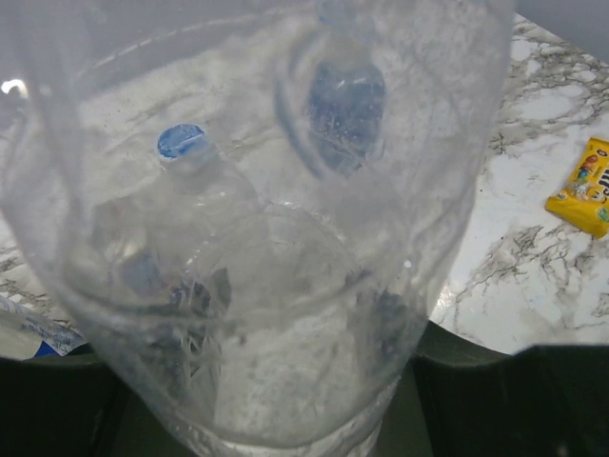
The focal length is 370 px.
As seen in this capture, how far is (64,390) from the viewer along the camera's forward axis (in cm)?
4.9

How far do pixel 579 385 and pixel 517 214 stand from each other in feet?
1.403

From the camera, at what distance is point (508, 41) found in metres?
0.564

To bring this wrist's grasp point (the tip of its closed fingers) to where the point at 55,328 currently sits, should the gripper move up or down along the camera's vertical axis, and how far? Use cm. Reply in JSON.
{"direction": "down", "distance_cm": 6.2}

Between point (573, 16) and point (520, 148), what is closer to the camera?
point (520, 148)

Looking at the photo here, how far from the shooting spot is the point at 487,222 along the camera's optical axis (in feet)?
1.318

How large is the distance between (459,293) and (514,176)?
17.1 cm

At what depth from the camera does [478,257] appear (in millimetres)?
381

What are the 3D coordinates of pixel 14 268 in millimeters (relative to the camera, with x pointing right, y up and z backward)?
(-313, -38, -394)

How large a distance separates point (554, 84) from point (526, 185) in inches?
7.71

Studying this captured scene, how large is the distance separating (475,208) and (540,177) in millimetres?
94

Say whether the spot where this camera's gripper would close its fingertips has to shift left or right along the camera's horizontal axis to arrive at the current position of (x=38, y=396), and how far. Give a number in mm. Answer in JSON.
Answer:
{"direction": "left", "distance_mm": 29}

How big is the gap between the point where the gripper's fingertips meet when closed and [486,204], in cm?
34.0

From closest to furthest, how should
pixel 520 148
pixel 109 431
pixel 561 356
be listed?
pixel 561 356 → pixel 109 431 → pixel 520 148

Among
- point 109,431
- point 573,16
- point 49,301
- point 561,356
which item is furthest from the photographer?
point 573,16

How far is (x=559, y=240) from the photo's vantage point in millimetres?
387

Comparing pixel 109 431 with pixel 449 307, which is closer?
pixel 109 431

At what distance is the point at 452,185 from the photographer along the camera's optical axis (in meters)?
0.424

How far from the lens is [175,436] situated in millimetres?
88

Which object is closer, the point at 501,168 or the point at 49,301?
the point at 49,301

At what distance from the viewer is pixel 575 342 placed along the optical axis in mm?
334

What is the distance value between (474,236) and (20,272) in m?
0.483

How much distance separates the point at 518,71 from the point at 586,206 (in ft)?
0.817

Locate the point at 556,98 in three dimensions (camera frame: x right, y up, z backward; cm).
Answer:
(33.5, 18.1, -49.6)

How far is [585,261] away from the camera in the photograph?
1.227ft

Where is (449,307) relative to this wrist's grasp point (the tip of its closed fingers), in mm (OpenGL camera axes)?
(143, -53, -206)

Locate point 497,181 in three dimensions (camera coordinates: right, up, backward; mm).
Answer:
(220, 60, -429)
